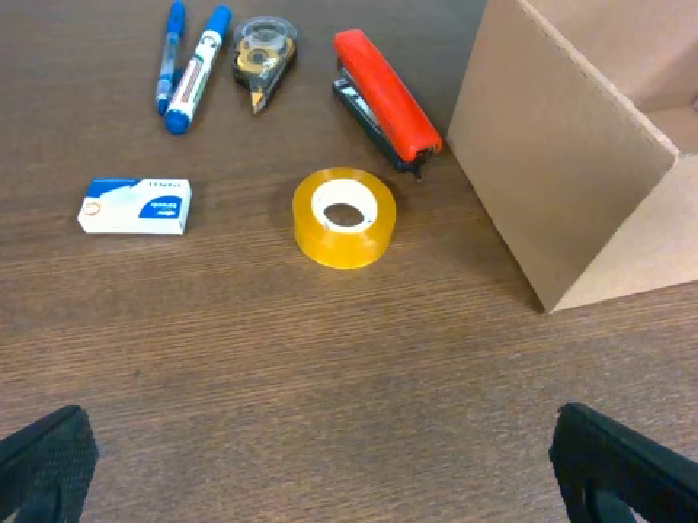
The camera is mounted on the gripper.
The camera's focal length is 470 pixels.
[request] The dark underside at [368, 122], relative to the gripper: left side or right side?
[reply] right
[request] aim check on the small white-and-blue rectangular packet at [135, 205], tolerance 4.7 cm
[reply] no
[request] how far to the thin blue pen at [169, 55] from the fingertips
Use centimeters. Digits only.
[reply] 31.6
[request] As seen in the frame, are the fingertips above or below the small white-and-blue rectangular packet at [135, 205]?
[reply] below
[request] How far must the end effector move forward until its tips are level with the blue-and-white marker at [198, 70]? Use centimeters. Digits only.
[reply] 26.6
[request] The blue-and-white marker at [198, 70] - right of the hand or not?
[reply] no
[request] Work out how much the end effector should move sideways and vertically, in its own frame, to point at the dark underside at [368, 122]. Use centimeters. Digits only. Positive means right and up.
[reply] [2.4, 2.1]
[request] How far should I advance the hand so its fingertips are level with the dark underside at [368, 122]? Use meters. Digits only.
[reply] 0.234
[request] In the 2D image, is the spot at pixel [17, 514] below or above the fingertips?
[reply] below
